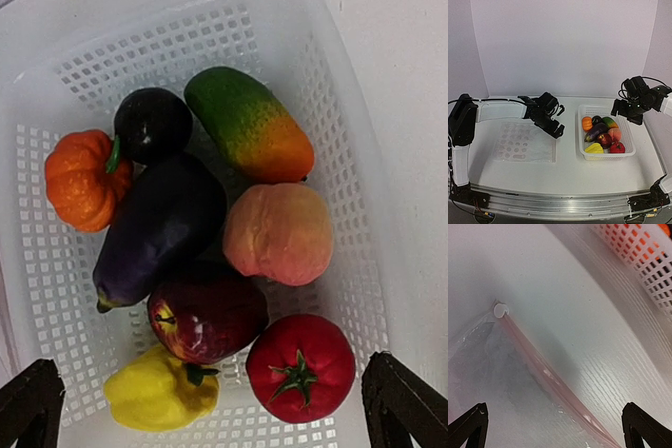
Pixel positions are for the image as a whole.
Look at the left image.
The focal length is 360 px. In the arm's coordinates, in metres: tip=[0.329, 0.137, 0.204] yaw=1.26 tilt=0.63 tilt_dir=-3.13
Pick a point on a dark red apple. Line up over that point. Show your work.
Dark red apple: pixel (206, 315)
Where the gripper would land: (263, 302)
Offset right in the image ≈ -0.034 m
Offset up in the image ≈ -0.005 m
Image right, in the arm's axes = (cos(yaw), sin(yaw)) = (cos(1.26), sin(1.26)) = (0.306, 0.952)
Image up, in the arm's axes = (-sin(yaw), cos(yaw)) = (-0.952, 0.306)
Move = offset right × image right + offset up × image up = -0.034 × (0.306, 0.952) + (-0.005) × (-0.952, 0.306) = (-0.006, -0.034) m
Goal = tip + move = (0.329, 0.137) + (-0.006, -0.034) = (0.323, 0.103) m
Length of the move = √((-0.006)² + (-0.034)²) = 0.035 m
Already lined up (within 0.02 m)? 0.035 ≥ 0.02, so no
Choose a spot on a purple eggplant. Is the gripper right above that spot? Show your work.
Purple eggplant: pixel (160, 225)
Where the gripper would land: (263, 302)
Offset right in the image ≈ -0.067 m
Offset up in the image ≈ 0.055 m
Image right, in the arm's axes = (cos(yaw), sin(yaw)) = (cos(1.26), sin(1.26)) = (0.306, 0.952)
Image up, in the arm's axes = (-sin(yaw), cos(yaw)) = (-0.952, 0.306)
Move = offset right × image right + offset up × image up = -0.067 × (0.306, 0.952) + 0.055 × (-0.952, 0.306) = (-0.073, -0.047) m
Goal = tip + move = (0.329, 0.137) + (-0.073, -0.047) = (0.256, 0.090) m
Length of the move = √((-0.073)² + (-0.047)²) = 0.087 m
Lined up (within 0.02 m)? 0.087 ≥ 0.02, so no
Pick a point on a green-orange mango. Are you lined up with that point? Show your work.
Green-orange mango: pixel (251, 123)
Where the gripper would land: (263, 302)
Offset right in the image ≈ -0.003 m
Offset up in the image ≈ 0.126 m
Image right, in the arm's axes = (cos(yaw), sin(yaw)) = (cos(1.26), sin(1.26)) = (0.306, 0.952)
Image up, in the arm's axes = (-sin(yaw), cos(yaw)) = (-0.952, 0.306)
Move = offset right × image right + offset up × image up = -0.003 × (0.306, 0.952) + 0.126 × (-0.952, 0.306) = (-0.121, 0.036) m
Goal = tip + move = (0.329, 0.137) + (-0.121, 0.036) = (0.208, 0.173) m
Length of the move = √((-0.121)² + 0.036²) = 0.126 m
Lined up (within 0.02 m)? 0.126 ≥ 0.02, so no
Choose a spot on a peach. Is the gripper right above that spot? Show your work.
Peach: pixel (276, 233)
Where the gripper would land: (263, 302)
Offset right in the image ≈ 0.012 m
Offset up in the image ≈ 0.047 m
Image right, in the arm's axes = (cos(yaw), sin(yaw)) = (cos(1.26), sin(1.26)) = (0.306, 0.952)
Image up, in the arm's axes = (-sin(yaw), cos(yaw)) = (-0.952, 0.306)
Move = offset right × image right + offset up × image up = 0.012 × (0.306, 0.952) + 0.047 × (-0.952, 0.306) = (-0.041, 0.026) m
Goal = tip + move = (0.329, 0.137) + (-0.041, 0.026) = (0.288, 0.163) m
Length of the move = √((-0.041)² + 0.026²) = 0.049 m
Lined up (within 0.02 m)? 0.049 ≥ 0.02, so no
